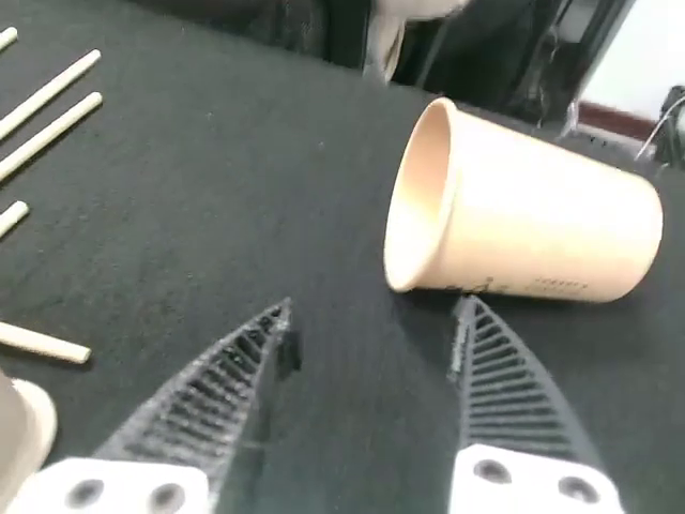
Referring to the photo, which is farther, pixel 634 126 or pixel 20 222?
pixel 634 126

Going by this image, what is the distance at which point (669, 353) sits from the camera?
214 millimetres

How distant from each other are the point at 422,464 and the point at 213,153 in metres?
0.188

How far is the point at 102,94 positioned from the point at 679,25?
4.608 feet

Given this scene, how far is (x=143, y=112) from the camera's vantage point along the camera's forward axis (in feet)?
0.932

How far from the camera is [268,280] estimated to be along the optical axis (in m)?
0.219

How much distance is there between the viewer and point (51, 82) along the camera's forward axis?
0.289 metres

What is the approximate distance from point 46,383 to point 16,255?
0.067 m

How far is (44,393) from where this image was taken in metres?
0.177

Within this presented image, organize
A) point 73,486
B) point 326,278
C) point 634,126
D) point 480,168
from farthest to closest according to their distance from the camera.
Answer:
point 634,126
point 326,278
point 480,168
point 73,486

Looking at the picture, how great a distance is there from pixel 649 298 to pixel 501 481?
199 millimetres

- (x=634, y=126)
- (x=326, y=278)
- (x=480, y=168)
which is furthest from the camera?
(x=634, y=126)

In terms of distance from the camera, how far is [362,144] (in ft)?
0.941

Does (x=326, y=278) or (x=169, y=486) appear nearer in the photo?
(x=169, y=486)

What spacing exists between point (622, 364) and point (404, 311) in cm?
9.5

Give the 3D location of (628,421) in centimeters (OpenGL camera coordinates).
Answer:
(11.5, -6.7, -19.2)

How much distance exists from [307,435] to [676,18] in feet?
4.775

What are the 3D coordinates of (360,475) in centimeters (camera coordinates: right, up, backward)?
(0.8, -7.8, -17.0)

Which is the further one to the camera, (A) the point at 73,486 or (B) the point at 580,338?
(B) the point at 580,338

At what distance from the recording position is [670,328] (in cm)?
22.3

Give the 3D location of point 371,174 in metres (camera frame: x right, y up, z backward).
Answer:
(0.020, 0.043, -0.271)

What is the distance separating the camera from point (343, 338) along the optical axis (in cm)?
20.4

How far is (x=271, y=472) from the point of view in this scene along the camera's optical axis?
16.9 centimetres
